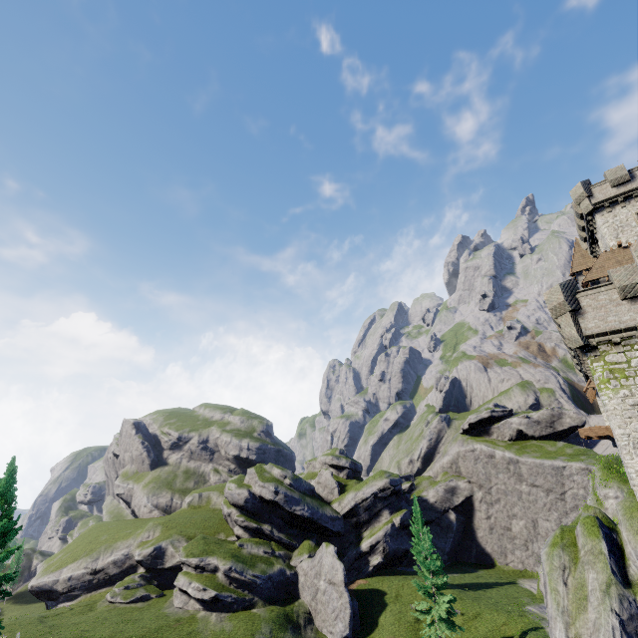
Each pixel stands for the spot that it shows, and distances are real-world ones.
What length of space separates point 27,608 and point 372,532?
2523 inches

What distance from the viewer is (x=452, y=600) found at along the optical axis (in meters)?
30.3

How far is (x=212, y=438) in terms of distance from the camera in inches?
2931

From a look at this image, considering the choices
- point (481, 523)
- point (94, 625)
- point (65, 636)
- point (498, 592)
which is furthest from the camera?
point (481, 523)

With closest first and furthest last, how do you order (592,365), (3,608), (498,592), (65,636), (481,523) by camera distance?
(592,365) < (65,636) < (498,592) < (481,523) < (3,608)

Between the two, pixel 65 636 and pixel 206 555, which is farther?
pixel 206 555

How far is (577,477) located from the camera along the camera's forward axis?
4272 centimetres

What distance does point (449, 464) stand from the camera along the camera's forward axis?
59.5m

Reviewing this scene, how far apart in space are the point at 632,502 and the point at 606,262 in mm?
19645

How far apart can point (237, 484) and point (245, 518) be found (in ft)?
15.7

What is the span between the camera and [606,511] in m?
30.4

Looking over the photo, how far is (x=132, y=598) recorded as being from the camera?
1559 inches

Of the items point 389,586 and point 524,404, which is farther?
point 524,404

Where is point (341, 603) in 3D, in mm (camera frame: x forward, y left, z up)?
(37406, -2630, -33373)

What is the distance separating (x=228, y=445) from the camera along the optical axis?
71.6 m

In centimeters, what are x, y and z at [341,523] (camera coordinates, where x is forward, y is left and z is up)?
(4853, -341, -3117)

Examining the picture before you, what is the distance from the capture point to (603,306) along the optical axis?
60.0 ft

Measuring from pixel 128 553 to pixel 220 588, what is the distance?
18.5 metres

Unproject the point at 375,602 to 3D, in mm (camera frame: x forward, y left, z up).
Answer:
(40125, -7085, -35674)

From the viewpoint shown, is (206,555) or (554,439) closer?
(206,555)

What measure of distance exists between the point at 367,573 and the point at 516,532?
23.5 m

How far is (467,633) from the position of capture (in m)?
33.3

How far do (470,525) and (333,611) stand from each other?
29.1 meters
